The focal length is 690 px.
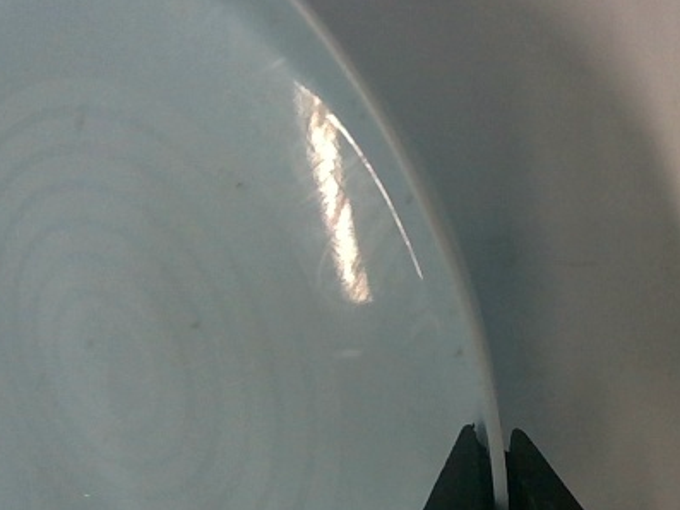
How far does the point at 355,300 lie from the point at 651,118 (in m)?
0.05

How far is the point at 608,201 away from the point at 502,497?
0.156ft

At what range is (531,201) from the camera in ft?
0.36

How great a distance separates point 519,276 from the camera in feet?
0.38

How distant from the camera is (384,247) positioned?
10.3 cm

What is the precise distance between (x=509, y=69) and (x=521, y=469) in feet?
0.21

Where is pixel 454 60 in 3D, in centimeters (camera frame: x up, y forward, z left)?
(3.3, 11.8, -1.9)

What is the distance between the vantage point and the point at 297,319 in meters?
0.12

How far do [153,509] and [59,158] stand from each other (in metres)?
0.07

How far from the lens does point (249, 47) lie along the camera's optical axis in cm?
11.1

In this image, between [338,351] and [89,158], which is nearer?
[338,351]

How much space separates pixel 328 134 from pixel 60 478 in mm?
108

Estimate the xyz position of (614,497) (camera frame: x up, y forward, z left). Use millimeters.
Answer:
(-40, 109, -45)

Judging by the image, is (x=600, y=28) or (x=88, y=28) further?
(x=88, y=28)

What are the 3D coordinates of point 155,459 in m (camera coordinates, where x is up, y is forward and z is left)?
(-0.041, 0.142, 0.036)

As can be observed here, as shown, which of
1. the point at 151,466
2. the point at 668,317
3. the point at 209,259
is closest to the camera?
the point at 668,317

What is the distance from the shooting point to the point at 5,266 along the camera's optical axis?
0.508 feet

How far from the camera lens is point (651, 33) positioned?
96mm

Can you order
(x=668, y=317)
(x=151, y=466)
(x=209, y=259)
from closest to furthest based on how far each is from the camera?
(x=668, y=317)
(x=209, y=259)
(x=151, y=466)

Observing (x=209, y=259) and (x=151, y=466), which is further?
(x=151, y=466)

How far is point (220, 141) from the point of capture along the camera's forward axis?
11.7cm

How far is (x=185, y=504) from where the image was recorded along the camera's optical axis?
0.14 meters
